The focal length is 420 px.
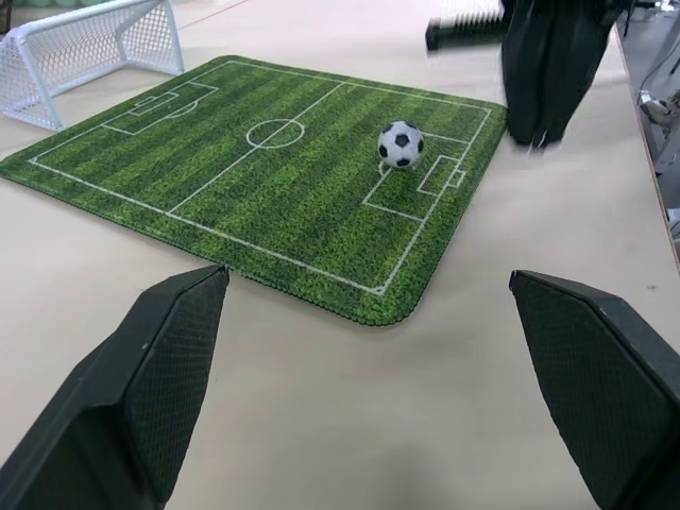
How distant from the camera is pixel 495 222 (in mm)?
179

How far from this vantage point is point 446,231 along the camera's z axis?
17.3 centimetres

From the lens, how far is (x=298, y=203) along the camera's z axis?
0.618ft

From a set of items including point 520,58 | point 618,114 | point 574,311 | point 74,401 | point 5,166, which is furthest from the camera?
point 618,114

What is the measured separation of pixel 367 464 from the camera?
10.7cm

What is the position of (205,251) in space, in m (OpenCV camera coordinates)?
(-0.053, -0.002, 0.167)

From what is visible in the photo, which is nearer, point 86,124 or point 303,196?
point 303,196

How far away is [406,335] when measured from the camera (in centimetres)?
13.7

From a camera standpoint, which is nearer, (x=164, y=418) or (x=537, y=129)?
(x=164, y=418)

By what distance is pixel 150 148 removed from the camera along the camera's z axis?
228 millimetres

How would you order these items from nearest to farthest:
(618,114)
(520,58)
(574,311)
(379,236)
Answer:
(574,311), (520,58), (379,236), (618,114)

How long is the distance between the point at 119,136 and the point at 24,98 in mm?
83

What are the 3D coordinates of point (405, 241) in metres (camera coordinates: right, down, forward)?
(0.026, -0.006, 0.168)

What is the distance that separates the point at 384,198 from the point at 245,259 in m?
0.07

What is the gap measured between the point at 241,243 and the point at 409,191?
80 millimetres

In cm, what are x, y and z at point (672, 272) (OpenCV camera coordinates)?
(12.6, 0.6, 15.6)

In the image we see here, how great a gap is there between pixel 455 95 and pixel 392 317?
0.20 meters

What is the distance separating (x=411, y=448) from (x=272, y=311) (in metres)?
0.07

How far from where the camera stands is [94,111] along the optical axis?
27.4 cm

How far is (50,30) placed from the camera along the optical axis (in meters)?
0.22

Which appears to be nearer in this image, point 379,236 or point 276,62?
point 379,236

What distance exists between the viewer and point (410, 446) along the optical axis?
4.30 inches

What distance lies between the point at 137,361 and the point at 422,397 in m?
0.08
